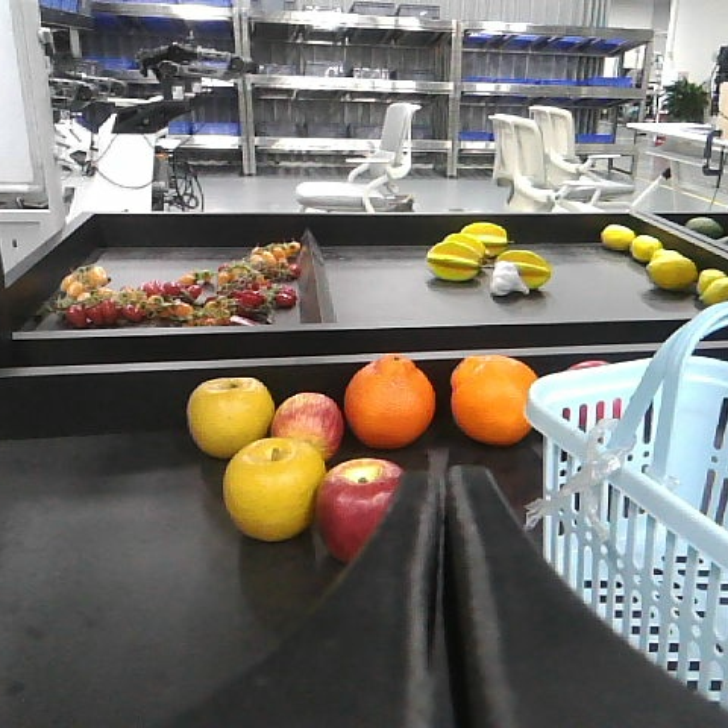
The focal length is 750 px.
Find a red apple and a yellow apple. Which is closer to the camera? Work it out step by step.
Red apple: at (358, 486), depth ≈ 57.1 cm
Yellow apple: at (229, 410), depth ≈ 70.9 cm
Compare the depths: 57.1 < 70.9
Closer to the camera: red apple
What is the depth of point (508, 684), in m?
0.063
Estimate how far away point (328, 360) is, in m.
0.806
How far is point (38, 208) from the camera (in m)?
1.335
